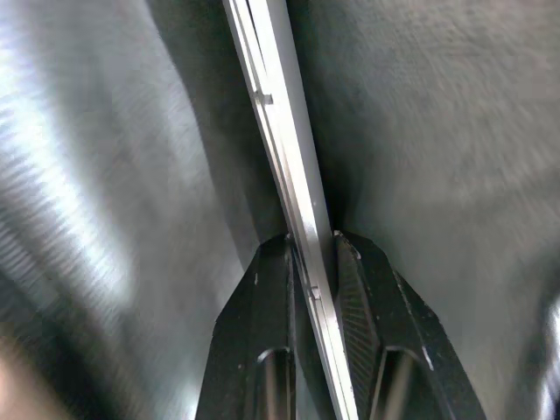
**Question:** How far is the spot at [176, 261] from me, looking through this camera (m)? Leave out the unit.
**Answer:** 0.082

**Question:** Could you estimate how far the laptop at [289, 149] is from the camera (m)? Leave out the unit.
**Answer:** 0.076

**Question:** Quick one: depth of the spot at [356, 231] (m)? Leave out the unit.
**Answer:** 0.094

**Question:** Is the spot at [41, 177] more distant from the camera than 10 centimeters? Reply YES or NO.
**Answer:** NO

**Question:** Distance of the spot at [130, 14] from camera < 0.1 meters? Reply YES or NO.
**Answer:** YES

